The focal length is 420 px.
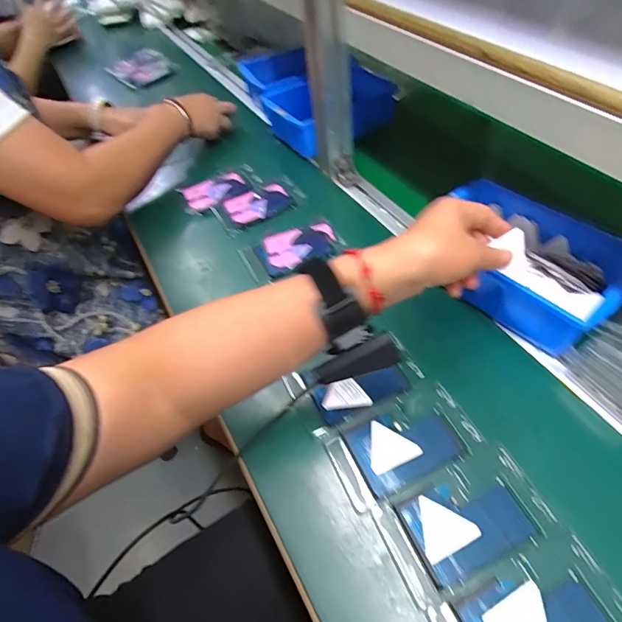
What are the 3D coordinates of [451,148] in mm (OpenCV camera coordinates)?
(260, -300, 776)

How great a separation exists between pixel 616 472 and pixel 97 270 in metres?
0.762

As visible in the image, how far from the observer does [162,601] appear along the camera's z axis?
1.474ft

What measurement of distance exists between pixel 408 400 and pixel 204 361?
202 mm

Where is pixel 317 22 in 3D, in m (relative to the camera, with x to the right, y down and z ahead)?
(0.007, -0.333, 0.484)

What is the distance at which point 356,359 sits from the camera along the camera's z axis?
34.2 cm

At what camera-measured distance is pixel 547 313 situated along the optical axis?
1.305 ft

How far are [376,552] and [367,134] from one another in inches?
23.91

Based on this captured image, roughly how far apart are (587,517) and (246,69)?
0.819m

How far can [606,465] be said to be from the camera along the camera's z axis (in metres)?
0.415

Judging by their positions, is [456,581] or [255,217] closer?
[456,581]

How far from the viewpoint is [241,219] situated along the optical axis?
596 mm

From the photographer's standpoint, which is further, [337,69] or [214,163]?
[214,163]

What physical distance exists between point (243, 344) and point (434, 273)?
0.154m

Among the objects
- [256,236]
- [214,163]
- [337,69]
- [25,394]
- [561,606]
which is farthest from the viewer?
[214,163]

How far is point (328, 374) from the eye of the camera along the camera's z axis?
348 millimetres

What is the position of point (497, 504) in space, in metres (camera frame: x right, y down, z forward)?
(0.148, 0.154, 0.334)

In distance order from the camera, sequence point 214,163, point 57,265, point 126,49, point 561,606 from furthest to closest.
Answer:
point 126,49, point 214,163, point 57,265, point 561,606

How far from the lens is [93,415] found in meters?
0.257

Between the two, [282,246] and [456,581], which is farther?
[282,246]

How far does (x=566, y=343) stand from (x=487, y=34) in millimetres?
540

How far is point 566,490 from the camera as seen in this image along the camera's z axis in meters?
0.431

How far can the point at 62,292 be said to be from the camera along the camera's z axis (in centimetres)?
69.9
